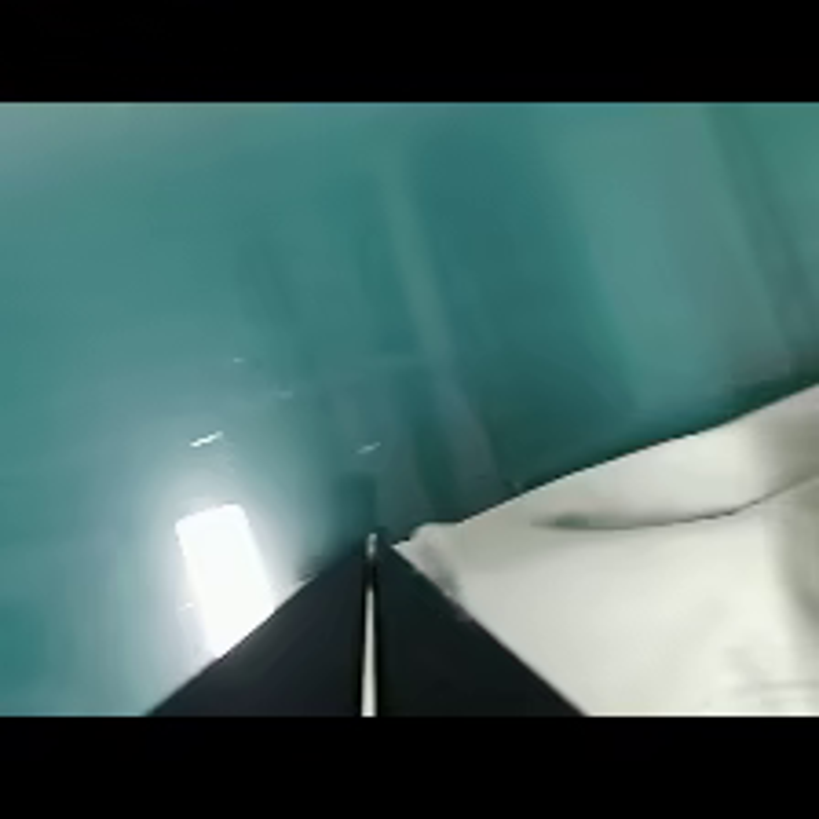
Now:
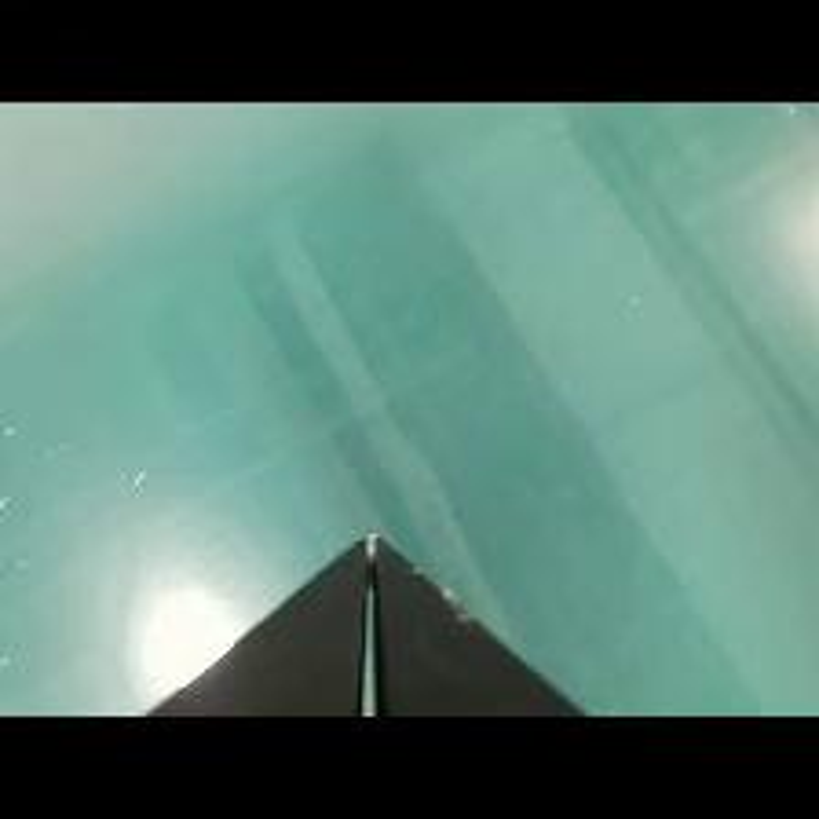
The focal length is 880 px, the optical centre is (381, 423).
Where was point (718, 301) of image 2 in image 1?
out of view
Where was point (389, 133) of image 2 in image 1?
[720, 128]
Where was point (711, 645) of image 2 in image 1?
out of view
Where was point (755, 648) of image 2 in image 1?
out of view
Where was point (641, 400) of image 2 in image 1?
out of view
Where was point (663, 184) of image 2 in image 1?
out of view
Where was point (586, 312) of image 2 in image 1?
out of view
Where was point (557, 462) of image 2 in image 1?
out of view
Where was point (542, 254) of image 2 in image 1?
out of view
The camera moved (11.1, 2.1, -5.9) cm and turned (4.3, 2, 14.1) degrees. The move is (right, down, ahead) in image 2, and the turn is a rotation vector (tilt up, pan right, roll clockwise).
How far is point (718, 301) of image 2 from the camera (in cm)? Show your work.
In image 1: out of view, so can't triangulate
Depth ≈ 48.4 cm
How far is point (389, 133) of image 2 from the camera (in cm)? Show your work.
In image 1: (720, 128)
Lens distortion: small
With the camera's turn undone = (720, 128) rotated by (-4.3, -2, -14.1) degrees = (607, 135)
Disparity in x = 607 - 389 = 218 px
Pixels from centre = 607 - 381 = 226 px
Depth = (focal length * move right - pixels from centre * move ahead) / disparity = (880 * 11.1 - 226 * (-5.9)) / 218 = (9768 - (-1333.4)) / 218 = 11101.4 / 218 = 50.9 cm
